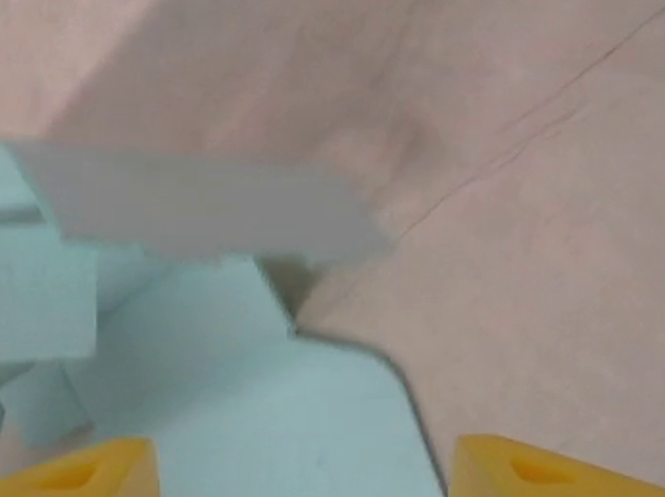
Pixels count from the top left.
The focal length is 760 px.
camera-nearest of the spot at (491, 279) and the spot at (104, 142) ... the spot at (491, 279)
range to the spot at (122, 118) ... 32.3 cm
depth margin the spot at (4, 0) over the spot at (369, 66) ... 16.1 cm
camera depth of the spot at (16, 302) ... 18.7 cm
